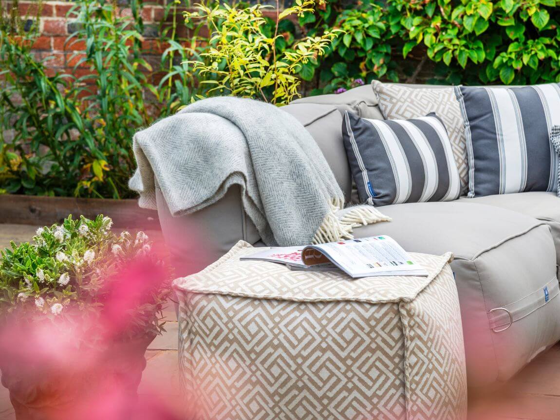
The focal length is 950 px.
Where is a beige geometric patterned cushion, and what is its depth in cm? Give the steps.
Position in the image: (424, 105)
Endpoints: (375, 80), (468, 162)
Size in the image = √((468 − 375)² + (162 − 80)²) = 124 px
Actual size ≈ 43.6 cm
Distance = focal length × actual size / size in the image = 950 × 43.6 / 124 = 334.0 cm
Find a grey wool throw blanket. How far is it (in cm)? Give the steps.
Position in the image: (251, 165)
Endpoints: (137, 133), (387, 220)
Size in the image = √((387 − 137)² + (220 − 133)²) = 265 px
Actual size ≈ 72.2 cm
Distance = focal length × actual size / size in the image = 950 × 72.2 / 265 = 258.8 cm
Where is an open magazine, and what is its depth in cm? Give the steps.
Position in the image: (347, 258)
Endpoints: (241, 258), (426, 271)
Size in the image = √((426 − 241)² + (271 − 258)²) = 185 px
Actual size ≈ 45.9 cm
Distance = focal length × actual size / size in the image = 950 × 45.9 / 185 = 235.7 cm
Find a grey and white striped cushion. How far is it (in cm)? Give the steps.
Position in the image: (514, 136)
Endpoints: (473, 196), (550, 83)
Size in the image = √((550 − 473)² + (196 − 83)²) = 137 px
Actual size ≈ 47.1 cm
Distance = focal length × actual size / size in the image = 950 × 47.1 / 137 = 326.6 cm
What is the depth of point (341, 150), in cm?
302.7
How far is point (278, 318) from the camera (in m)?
2.20
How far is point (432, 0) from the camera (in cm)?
407.8
